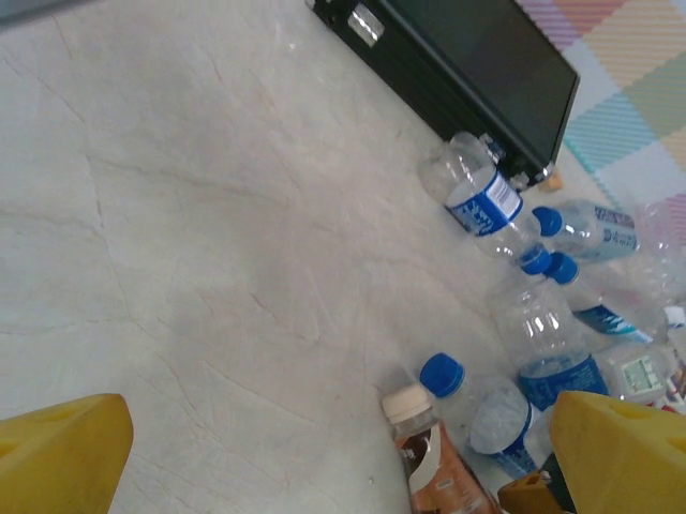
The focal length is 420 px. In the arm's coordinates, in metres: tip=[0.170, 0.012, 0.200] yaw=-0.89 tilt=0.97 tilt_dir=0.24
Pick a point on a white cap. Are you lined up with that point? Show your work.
White cap: at (408, 402)
Where the gripper would land if it went straight down: (169, 425)
Error right in the picture ≈ 0.160 m
Error up in the picture ≈ 0.015 m
Picture right, in the arm's axes = (cos(yaw), sin(yaw)) = (cos(-0.89), sin(-0.89)) = (0.629, -0.777)
Picture up, in the arm's axes = (-sin(yaw), cos(yaw)) = (0.777, 0.629)
Move = error right × picture right + error up × picture up = 0.160 × (0.629, -0.777) + 0.015 × (0.777, 0.629) = (0.112, -0.115) m
Target = tip + move = (0.170, 0.012) + (0.112, -0.115) = (0.282, -0.103) m
Distance to move = √(0.112² + (-0.115)²) = 0.161 m
Lined up (within 0.02 m)? 0.161 ≥ 0.02, so no
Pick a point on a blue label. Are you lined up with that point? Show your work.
Blue label: at (584, 377)
Where the gripper would land if it went straight down: (169, 425)
Error right in the picture ≈ 0.309 m
Error up in the picture ≈ 0.034 m
Picture right, in the arm's axes = (cos(yaw), sin(yaw)) = (cos(-0.89), sin(-0.89)) = (0.629, -0.777)
Picture up, in the arm's axes = (-sin(yaw), cos(yaw)) = (0.777, 0.629)
Move = error right × picture right + error up × picture up = 0.309 × (0.629, -0.777) + 0.034 × (0.777, 0.629) = (0.221, -0.219) m
Target = tip + move = (0.170, 0.012) + (0.221, -0.219) = (0.391, -0.207) m
Distance to move = √(0.221² + (-0.219)²) = 0.311 m
Lined up (within 0.02 m)? 0.311 ≥ 0.02, so no
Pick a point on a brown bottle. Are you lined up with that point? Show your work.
Brown bottle: at (444, 486)
Where the gripper would land if it went straight down: (169, 425)
Error right in the picture ≈ 0.173 m
Error up in the picture ≈ -0.040 m
Picture right, in the arm's axes = (cos(yaw), sin(yaw)) = (cos(-0.89), sin(-0.89)) = (0.629, -0.777)
Picture up, in the arm's axes = (-sin(yaw), cos(yaw)) = (0.777, 0.629)
Move = error right × picture right + error up × picture up = 0.173 × (0.629, -0.777) + (-0.040) × (0.777, 0.629) = (0.078, -0.160) m
Target = tip + move = (0.170, 0.012) + (0.078, -0.160) = (0.248, -0.148) m
Distance to move = √(0.078² + (-0.160)²) = 0.178 m
Lined up (within 0.02 m)? 0.178 ≥ 0.02, so no
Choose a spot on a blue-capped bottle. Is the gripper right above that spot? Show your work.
Blue-capped bottle: at (461, 177)
Where the gripper would land if it went straight down: (169, 425)
Error right in the picture ≈ 0.207 m
Error up in the picture ≈ 0.202 m
Picture right, in the arm's axes = (cos(yaw), sin(yaw)) = (cos(-0.89), sin(-0.89)) = (0.629, -0.777)
Picture up, in the arm's axes = (-sin(yaw), cos(yaw)) = (0.777, 0.629)
Move = error right × picture right + error up × picture up = 0.207 × (0.629, -0.777) + 0.202 × (0.777, 0.629) = (0.287, -0.034) m
Target = tip + move = (0.170, 0.012) + (0.287, -0.034) = (0.457, -0.022) m
Distance to move = √(0.287² + (-0.034)²) = 0.289 m
Lined up (within 0.02 m)? 0.289 ≥ 0.02, so no
